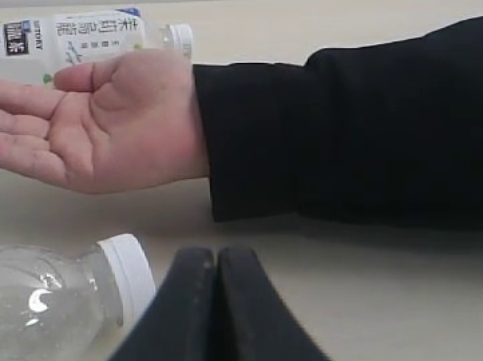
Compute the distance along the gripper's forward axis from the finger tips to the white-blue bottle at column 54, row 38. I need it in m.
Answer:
0.378
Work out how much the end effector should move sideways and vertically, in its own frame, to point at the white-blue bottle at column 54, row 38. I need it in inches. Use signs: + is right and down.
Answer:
-4.5, 1.8
